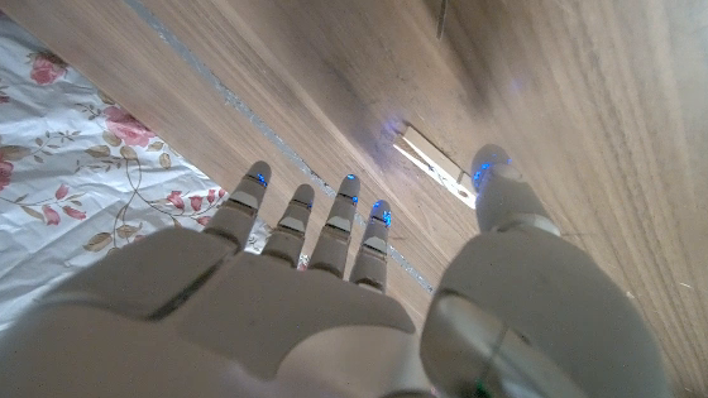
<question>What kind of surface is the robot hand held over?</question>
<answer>It is held over a brown surface with a wood grain look, next to some fabric.</answer>
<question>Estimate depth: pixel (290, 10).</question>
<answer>~6.4 inches</answer>
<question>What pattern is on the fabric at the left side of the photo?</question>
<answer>It has pink flowers with brownish leaves and stems on a white background.</answer>
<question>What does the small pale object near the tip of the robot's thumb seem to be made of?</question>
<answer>Light-coloured wood</answer>
